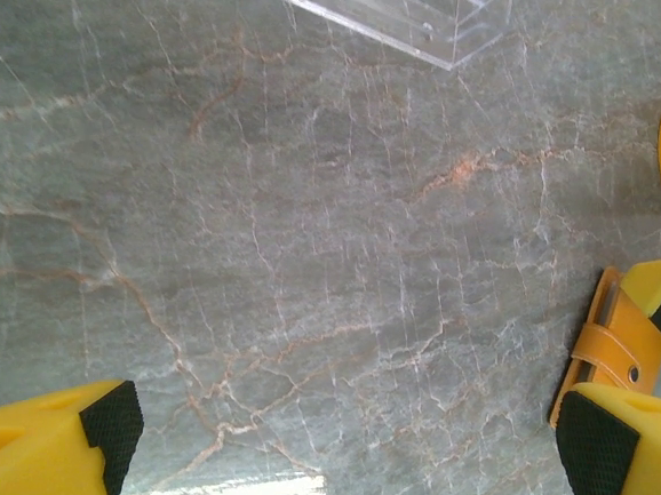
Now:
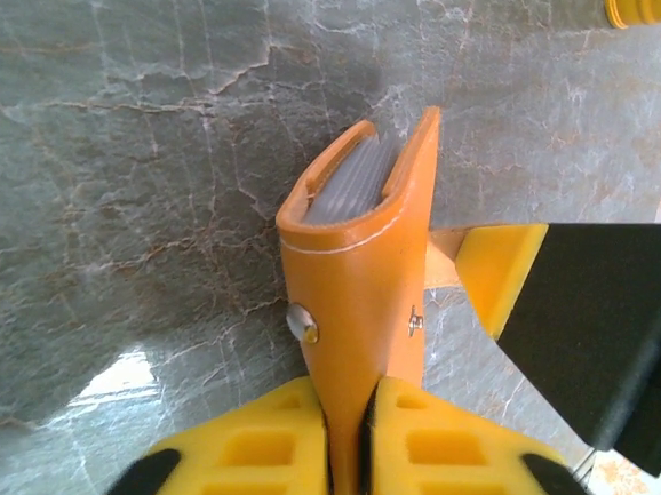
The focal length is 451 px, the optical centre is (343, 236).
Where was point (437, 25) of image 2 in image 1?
[533, 277]
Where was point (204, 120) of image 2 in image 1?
[415, 367]
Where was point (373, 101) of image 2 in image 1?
[498, 332]
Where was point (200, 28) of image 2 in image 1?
[413, 326]
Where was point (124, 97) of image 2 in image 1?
[385, 366]
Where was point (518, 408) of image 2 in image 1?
out of view
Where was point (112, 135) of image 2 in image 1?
[381, 383]
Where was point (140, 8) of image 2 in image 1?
[391, 327]
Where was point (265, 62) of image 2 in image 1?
[441, 331]
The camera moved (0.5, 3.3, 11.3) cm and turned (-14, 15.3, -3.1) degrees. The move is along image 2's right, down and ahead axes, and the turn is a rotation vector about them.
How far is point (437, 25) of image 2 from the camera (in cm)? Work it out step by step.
Same point in image 1: (533, 277)
Lens distortion: small
With the camera's turn undone = (533, 277) rotated by (14, -15.3, 3.1) degrees = (404, 173)
Disparity in y = 173 - 25 = 148 px
Pixels from centre = 173 - 236 = -63 px
Depth = (focal length * move down - pixels from centre * move ahead) / disparity = (451 * 3.3 - (-63) * 11.3) / 148 = (1488.3 - (-711.9)) / 148 = 2200.2 / 148 = 14.9 cm
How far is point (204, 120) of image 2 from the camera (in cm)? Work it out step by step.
Same point in image 1: (415, 367)
Lens distortion: small
With the camera's turn undone = (415, 367) rotated by (14, -15.3, 3.1) degrees = (289, 253)
Disparity in y = 253 - 120 = 133 px
Pixels from centre = 253 - 236 = 17 px
Depth = (focal length * move down - pixels from centre * move ahead) / disparity = (451 * 3.3 - 17 * 11.3) / 133 = (1488.3 - 192.1) / 133 = 1296.2 / 133 = 9.7 cm
